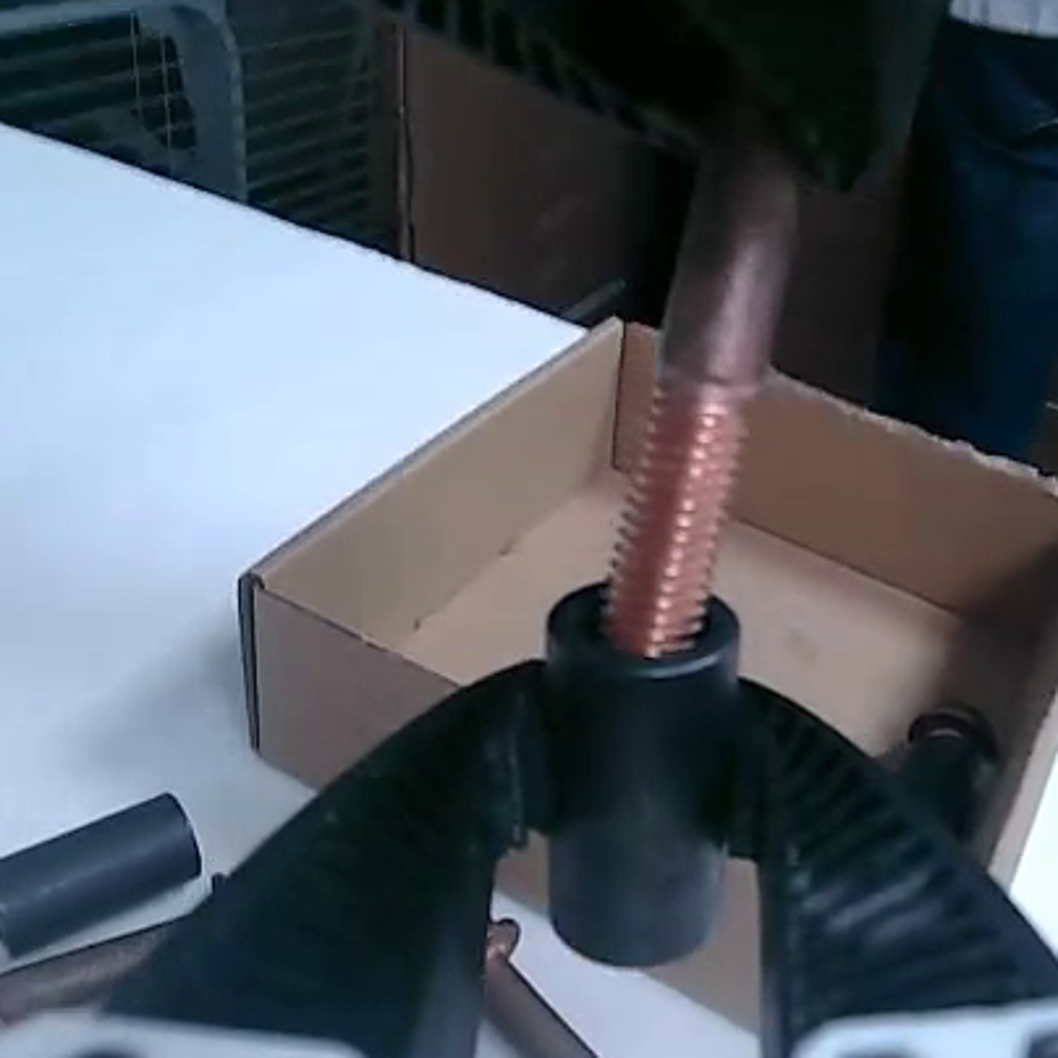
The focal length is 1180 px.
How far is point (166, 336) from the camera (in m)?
0.408
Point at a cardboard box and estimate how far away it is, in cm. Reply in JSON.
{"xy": [341, 580], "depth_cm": 27.9}
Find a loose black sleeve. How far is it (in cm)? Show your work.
Position in the image: (92, 868)
Opposite edges: (74, 828), (109, 918)
Size in the image = sqrt((109 - 74)^2 + (918 - 828)^2) = 97 px
Actual size: about 1.8 cm
Distance from the camera = focal length * actual size / size in the image = 1180 * 1.8 / 97 = 21.9 cm
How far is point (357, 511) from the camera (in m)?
0.278
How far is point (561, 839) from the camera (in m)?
0.131
